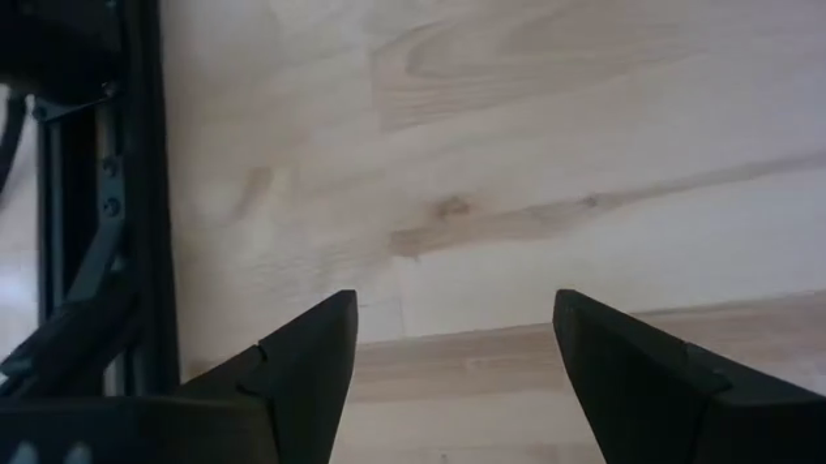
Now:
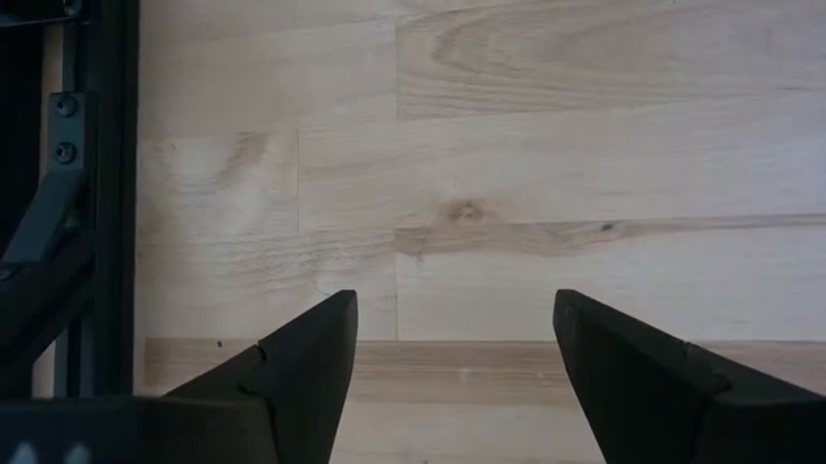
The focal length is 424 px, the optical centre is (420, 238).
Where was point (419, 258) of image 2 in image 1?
[415, 259]
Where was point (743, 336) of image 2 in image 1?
[753, 295]
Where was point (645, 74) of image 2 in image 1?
[608, 48]
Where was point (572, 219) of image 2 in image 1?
[555, 200]
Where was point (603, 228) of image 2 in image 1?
[587, 203]
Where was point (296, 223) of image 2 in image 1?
[304, 241]
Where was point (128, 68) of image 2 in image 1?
[156, 129]
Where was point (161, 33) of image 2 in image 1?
[181, 95]
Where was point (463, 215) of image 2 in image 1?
[451, 211]
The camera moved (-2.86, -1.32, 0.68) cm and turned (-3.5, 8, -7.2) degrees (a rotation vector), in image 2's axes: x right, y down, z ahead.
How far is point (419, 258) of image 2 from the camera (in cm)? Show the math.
Match in image 1: (415, 259)
Lens distortion: small
Corrected for the turn = (415, 259) rotated by (3.5, -8, 7.2) degrees = (354, 229)
Parallax in x = 354 - 419 = -65 px
Pixels from centre = 354 - 420 = -66 px
Depth = (focal length * move right - pixels from centre * move ahead) / parallax = (424 * (-2.86) - (-66) * 0.68) / (-65) = (-1212.64 - (-44.88)) / (-65) = -1167.76 / (-65) = 18.0 cm
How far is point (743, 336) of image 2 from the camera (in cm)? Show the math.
Match in image 1: (753, 295)
Lens distortion: small
Corrected for the turn = (753, 295) rotated by (3.5, -8, 7.2) degrees = (657, 299)
Parallax in x = 657 - 743 = -86 px
Pixels from centre = 657 - 420 = 237 px
Depth = (focal length * move right - pixels from centre * move ahead) / parallax = (424 * (-2.86) - 237 * 0.68) / (-86) = (-1212.64 - 161.16) / (-86) = -1373.8 / (-86) = 16.0 cm
